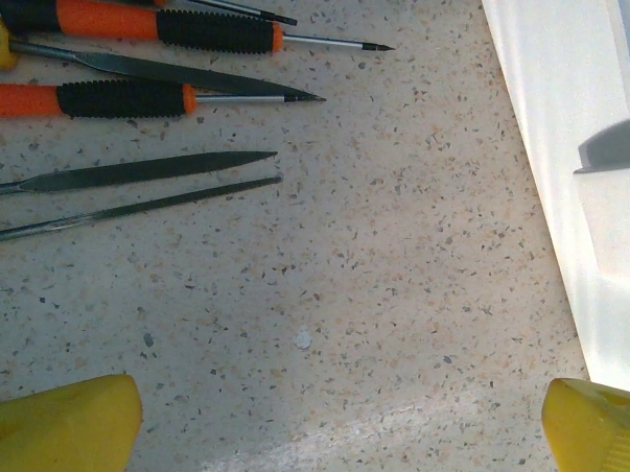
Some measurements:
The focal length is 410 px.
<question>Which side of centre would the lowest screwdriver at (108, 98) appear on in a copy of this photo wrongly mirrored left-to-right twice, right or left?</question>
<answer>Left</answer>
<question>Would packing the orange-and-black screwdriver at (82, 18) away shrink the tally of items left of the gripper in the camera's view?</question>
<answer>Yes</answer>
